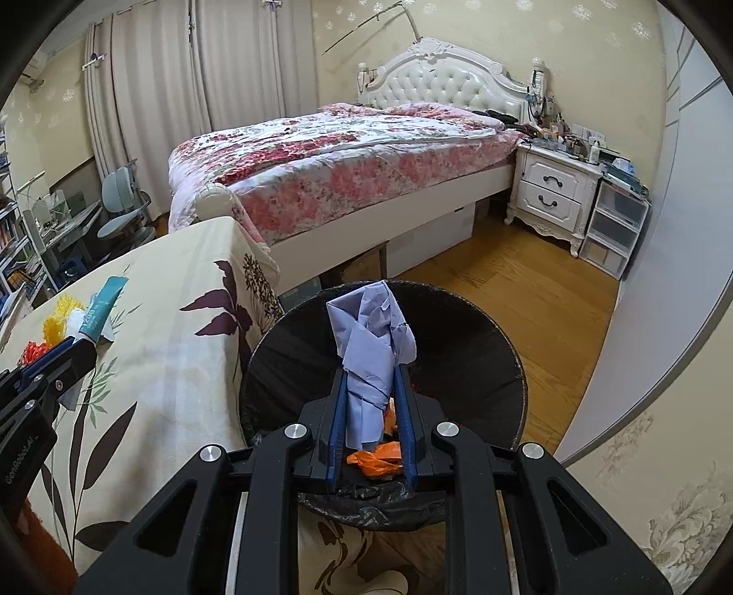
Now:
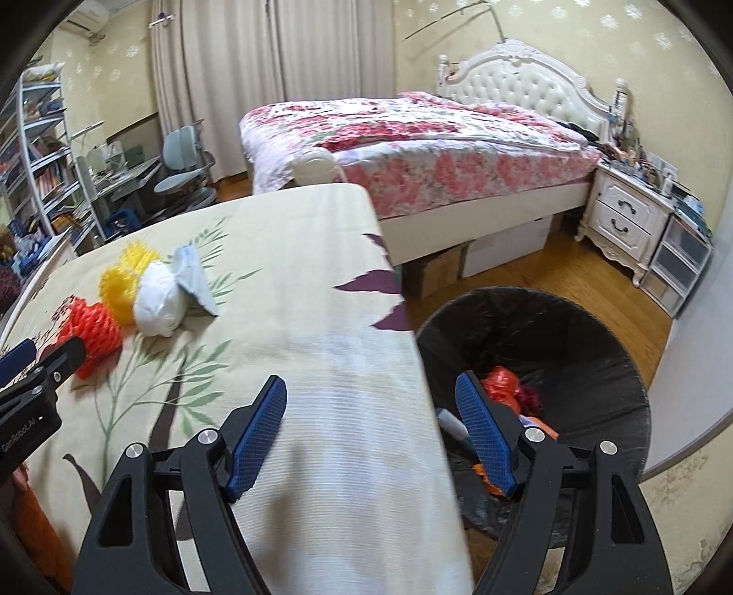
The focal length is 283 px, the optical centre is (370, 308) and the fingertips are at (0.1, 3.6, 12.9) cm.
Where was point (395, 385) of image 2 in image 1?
[200, 374]
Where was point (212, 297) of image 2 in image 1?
[112, 329]
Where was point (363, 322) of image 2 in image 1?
[191, 332]
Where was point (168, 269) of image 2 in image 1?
[82, 312]
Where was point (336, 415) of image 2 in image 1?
[163, 397]
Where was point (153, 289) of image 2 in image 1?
[73, 328]
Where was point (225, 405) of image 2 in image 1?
[111, 398]
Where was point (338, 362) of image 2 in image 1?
[171, 361]
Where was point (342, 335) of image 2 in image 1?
[177, 343]
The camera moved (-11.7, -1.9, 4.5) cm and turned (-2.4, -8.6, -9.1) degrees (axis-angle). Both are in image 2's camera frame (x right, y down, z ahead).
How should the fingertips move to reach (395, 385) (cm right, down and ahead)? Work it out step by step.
Match in image 1: (200, 374)
Lens distortion: too large to triangulate
Depth by eye ~ 15.2 cm
Right of the camera ~ 1.4 cm
Down from the camera ~ 4.3 cm
From the fingertips = (right, down, depth) - fingertips = (1.4, 4.3, 15.2) - (0.1, 3.6, 12.9) = (1.3, 0.7, 2.3) cm
If I closed now, would that point be between the fingertips? no
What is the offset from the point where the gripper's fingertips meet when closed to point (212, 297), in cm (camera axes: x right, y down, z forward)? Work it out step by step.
Match in image 1: (112, 329)
Lens distortion: too large to triangulate
Depth by eye ~ 19.4 cm
Right of the camera ~ -12.2 cm
Down from the camera ~ -0.8 cm
From the fingertips = (right, down, depth) - fingertips = (-12.2, -0.8, 19.4) - (0.1, 3.6, 12.9) = (-12.3, -4.4, 6.5) cm
If I closed now, would that point be between the fingertips? no
